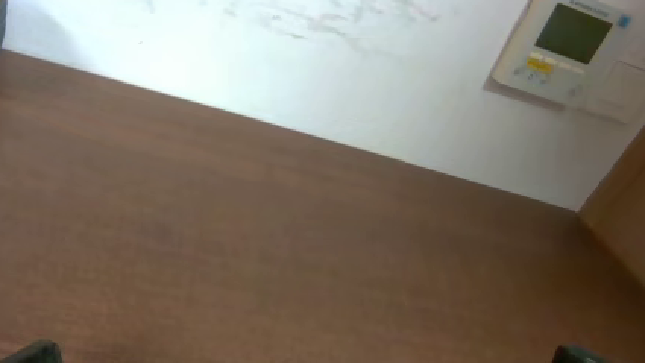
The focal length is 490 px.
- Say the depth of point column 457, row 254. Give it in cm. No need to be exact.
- Roughly 52 cm.
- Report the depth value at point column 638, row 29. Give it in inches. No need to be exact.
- About 25 in.
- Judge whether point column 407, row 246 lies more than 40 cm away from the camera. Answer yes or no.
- yes
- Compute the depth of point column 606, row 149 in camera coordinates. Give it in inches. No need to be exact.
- Maybe 28 in.
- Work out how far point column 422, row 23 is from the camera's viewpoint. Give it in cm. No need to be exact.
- Its depth is about 59 cm.
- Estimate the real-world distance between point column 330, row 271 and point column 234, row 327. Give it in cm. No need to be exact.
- They're about 11 cm apart.
